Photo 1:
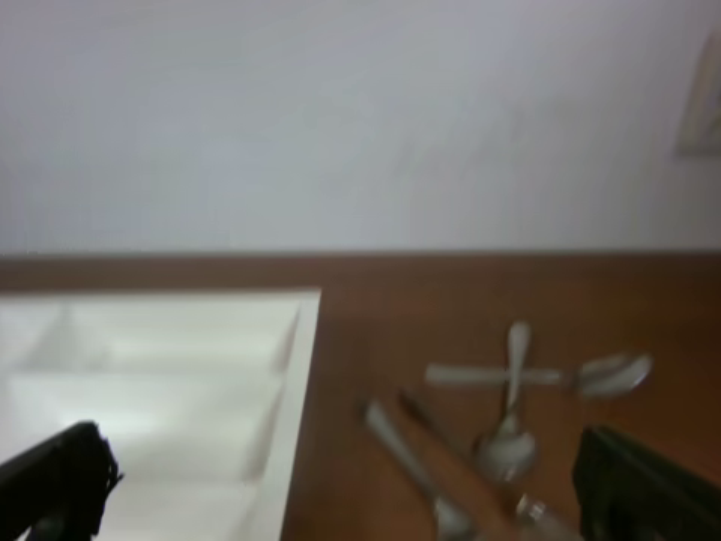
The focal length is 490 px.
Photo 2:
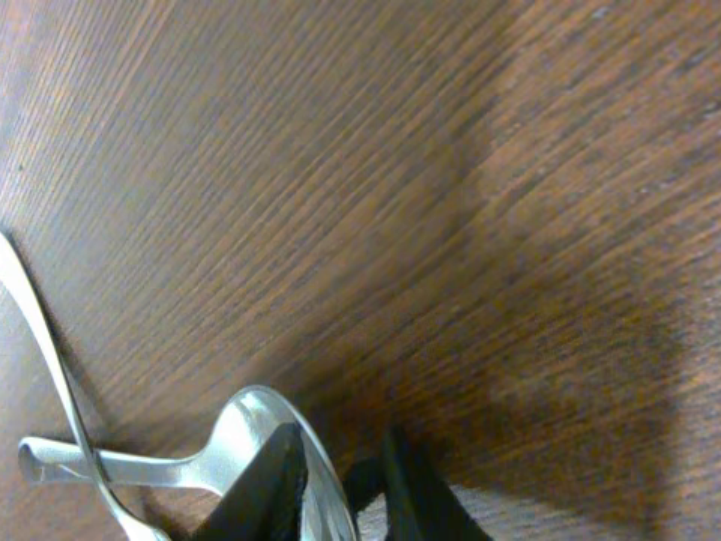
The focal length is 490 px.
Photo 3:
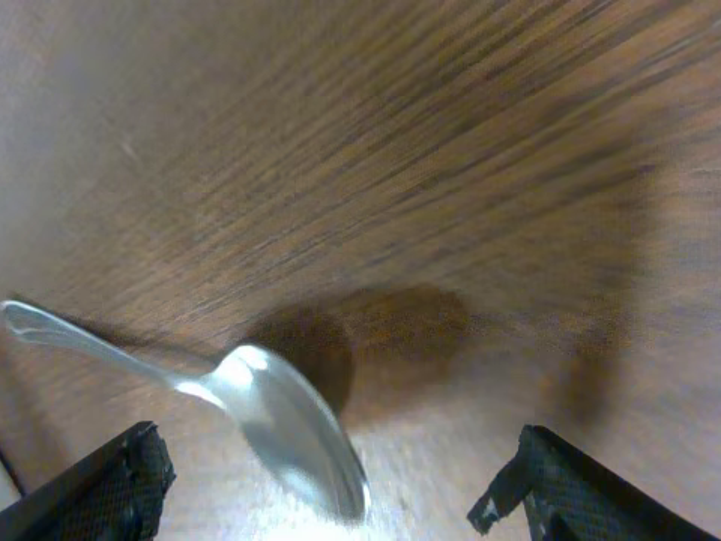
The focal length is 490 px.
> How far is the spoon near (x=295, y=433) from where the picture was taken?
13.3 cm
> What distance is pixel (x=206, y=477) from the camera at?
16.9 cm
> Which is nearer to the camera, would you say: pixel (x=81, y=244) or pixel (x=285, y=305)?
pixel (x=285, y=305)
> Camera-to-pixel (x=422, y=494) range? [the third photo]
12.3 cm
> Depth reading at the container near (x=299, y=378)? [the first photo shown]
39.0 cm
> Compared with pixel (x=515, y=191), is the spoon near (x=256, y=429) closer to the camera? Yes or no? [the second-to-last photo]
no
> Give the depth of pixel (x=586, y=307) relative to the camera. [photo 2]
7.6 cm
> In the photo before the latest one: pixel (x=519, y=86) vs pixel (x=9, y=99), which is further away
pixel (x=9, y=99)
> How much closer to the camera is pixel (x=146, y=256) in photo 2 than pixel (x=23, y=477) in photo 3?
12.6 cm
